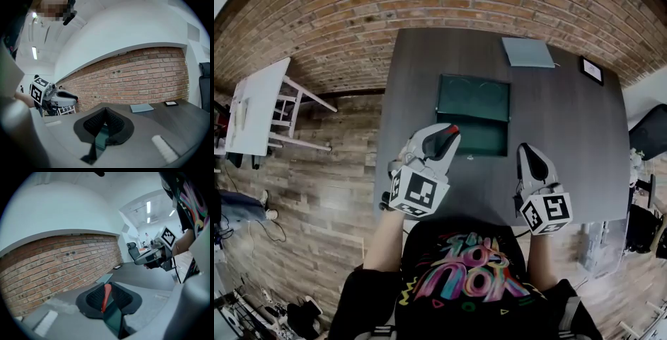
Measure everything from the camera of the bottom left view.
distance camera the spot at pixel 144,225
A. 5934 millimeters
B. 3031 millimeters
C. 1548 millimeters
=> B
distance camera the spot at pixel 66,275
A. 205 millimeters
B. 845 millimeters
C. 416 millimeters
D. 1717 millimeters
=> C
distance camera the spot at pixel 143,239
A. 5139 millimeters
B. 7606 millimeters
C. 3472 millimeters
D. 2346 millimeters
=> C
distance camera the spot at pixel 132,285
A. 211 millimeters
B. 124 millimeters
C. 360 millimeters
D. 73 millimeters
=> C
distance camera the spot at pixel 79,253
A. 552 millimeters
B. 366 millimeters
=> A
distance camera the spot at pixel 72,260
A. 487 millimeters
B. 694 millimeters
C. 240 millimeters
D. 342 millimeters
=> A
